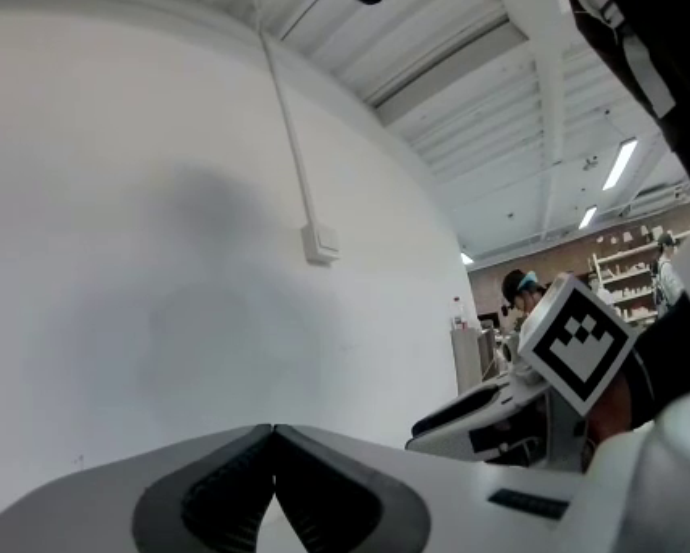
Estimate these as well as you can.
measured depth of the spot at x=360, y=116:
131.4cm
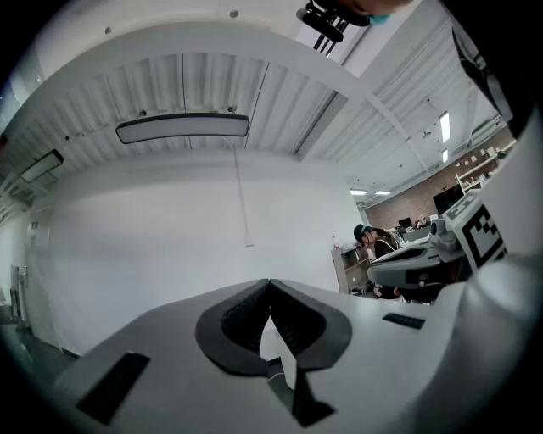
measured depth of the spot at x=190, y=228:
107.9cm
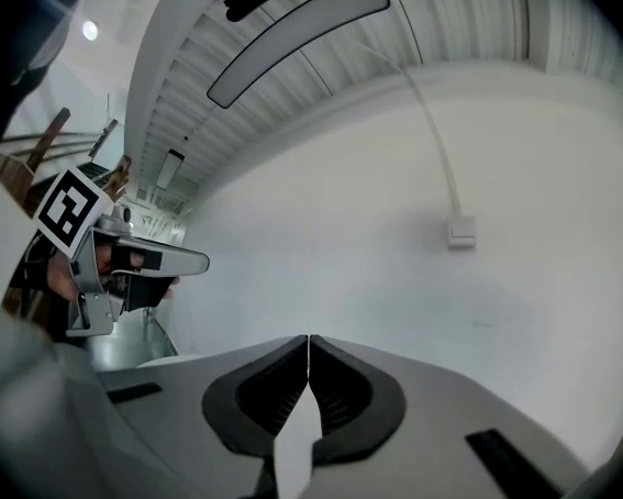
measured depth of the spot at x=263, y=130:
150.9cm
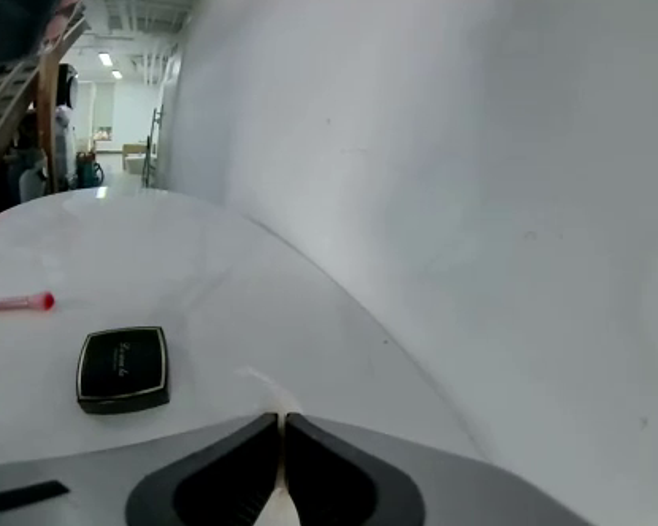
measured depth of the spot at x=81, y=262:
22.0cm
